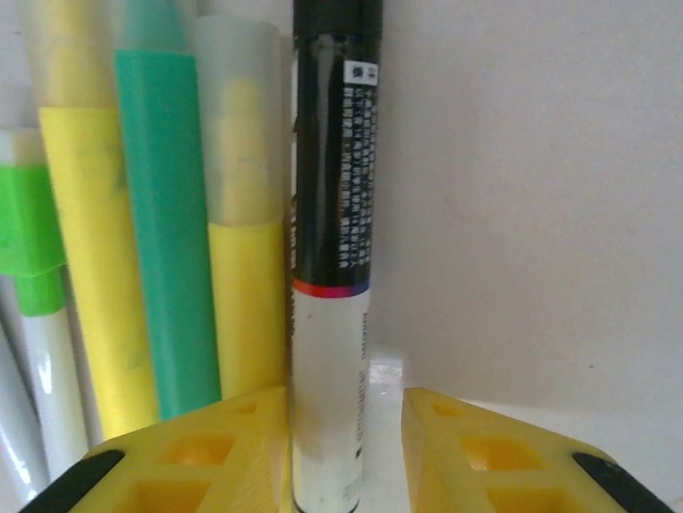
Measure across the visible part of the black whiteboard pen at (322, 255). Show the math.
Physical size ≈ 1.5 cm
Endpoints: (292, 255), (370, 257)
Size in the image = √((370 − 292)² + (257 − 255)²) = 78 px
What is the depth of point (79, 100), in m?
0.079
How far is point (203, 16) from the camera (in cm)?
8.1
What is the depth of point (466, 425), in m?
0.072
